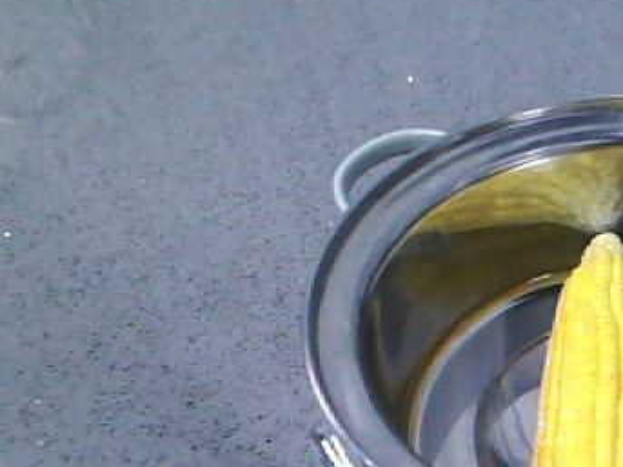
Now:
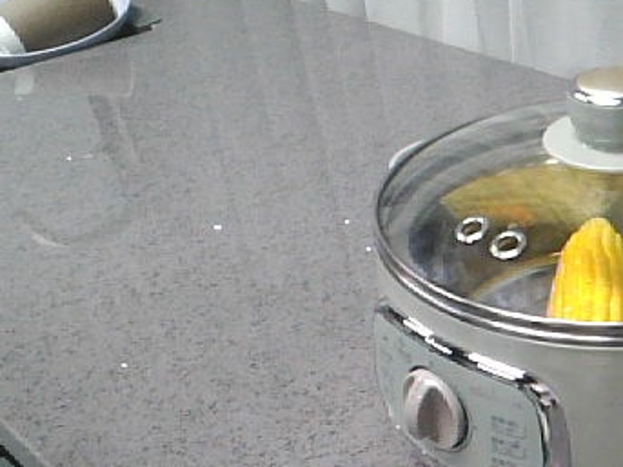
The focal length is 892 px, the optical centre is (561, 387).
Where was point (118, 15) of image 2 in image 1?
out of view
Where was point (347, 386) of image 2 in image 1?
[303, 436]
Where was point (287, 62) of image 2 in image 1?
out of view
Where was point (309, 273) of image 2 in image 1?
[259, 260]
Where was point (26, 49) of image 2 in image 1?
out of view
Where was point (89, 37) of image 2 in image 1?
out of view
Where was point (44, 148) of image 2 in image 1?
out of view
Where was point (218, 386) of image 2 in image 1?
[149, 434]
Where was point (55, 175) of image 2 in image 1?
out of view
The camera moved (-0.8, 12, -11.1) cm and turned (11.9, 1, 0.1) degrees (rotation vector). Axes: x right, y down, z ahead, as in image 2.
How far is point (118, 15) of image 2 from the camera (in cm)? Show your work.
Match in image 1: out of view, so can't triangulate
Depth ≈ 108.9 cm
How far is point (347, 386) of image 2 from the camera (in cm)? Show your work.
Match in image 1: (303, 436)
Lens distortion: small
With the camera's turn undone = (303, 436) rotated by (-11.9, -1, -0.1) degrees = (277, 628)
Shift in y = 628 − 386 = 242 px
Pixels from centre = 628 − 387 = 241 px
Depth = (focal length × move down − pixels from centre × move ahead) ÷ shift = (892 × 12 − 241 × (-11.1)) ÷ 242 = (10704 − (-2675.1)) ÷ 242 = 13379.1 ÷ 242 = 55.3 cm
